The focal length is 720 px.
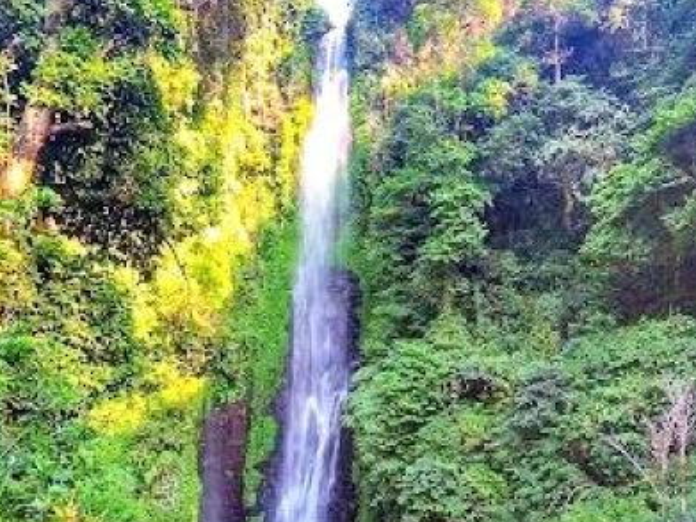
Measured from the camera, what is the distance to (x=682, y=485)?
25.9ft

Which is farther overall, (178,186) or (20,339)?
(178,186)

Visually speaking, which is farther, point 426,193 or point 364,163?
point 364,163

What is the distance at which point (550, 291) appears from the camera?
14.2 meters

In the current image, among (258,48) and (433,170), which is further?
(258,48)

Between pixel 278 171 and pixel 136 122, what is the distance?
29.4 ft

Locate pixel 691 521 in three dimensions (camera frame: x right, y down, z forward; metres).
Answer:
(3.30, 2.50, 6.90)

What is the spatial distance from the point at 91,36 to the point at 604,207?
28.5 ft

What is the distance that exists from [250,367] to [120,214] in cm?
564

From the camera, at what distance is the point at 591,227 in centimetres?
1402

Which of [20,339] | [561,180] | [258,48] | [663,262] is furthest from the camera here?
[258,48]

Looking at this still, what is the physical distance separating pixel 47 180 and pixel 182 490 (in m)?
6.00

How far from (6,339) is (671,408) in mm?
7013

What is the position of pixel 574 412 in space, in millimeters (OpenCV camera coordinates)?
(3116, 2091, 9927)

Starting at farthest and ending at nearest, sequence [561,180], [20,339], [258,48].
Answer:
[258,48]
[561,180]
[20,339]

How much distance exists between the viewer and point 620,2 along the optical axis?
17.3 metres

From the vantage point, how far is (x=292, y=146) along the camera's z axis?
70.1 feet

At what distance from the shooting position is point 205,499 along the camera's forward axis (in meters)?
14.0

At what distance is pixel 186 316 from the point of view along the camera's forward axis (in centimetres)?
1388

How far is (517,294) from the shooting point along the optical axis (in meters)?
14.4

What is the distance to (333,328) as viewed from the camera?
18.5m

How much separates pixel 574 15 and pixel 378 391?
1129cm

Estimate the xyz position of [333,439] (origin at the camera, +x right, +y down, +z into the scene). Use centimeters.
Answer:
(-32, 393, 1578)
